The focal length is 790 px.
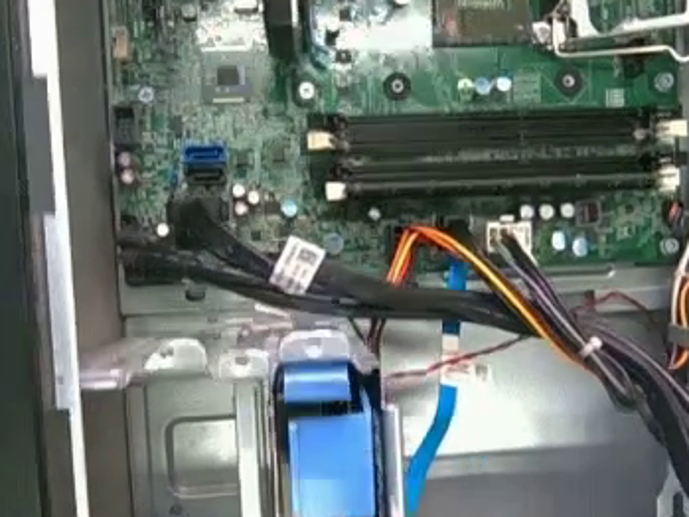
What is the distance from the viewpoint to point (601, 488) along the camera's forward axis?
361 millimetres

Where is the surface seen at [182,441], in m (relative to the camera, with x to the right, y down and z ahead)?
(-0.072, 0.081, 0.345)

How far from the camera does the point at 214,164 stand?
33.1 centimetres

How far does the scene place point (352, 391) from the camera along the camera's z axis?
0.202 meters

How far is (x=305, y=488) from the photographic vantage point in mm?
195

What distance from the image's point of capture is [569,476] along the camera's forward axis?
361 mm

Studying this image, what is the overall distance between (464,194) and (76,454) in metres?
0.205

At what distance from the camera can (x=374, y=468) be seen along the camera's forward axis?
7.95 inches

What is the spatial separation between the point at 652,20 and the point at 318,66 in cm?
14.1

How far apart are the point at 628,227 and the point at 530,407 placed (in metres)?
0.093

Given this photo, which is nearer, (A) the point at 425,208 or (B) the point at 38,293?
(B) the point at 38,293

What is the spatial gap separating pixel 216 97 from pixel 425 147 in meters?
0.090

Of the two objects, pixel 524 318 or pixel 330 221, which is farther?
pixel 330 221

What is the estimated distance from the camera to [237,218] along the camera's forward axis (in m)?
0.332

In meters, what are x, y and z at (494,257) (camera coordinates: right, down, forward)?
(0.060, 0.000, 0.313)

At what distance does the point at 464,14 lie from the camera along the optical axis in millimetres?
341

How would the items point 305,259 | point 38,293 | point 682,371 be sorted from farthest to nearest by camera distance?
point 682,371 → point 305,259 → point 38,293

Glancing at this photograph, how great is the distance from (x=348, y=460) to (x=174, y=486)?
174 mm

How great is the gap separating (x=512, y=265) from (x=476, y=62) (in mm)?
97

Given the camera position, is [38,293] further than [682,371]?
No

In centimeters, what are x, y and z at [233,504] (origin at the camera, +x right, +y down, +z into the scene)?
(-4.9, 11.0, 34.5)

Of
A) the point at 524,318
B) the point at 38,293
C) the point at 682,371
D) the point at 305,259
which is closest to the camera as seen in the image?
the point at 38,293

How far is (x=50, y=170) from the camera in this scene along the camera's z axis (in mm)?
182
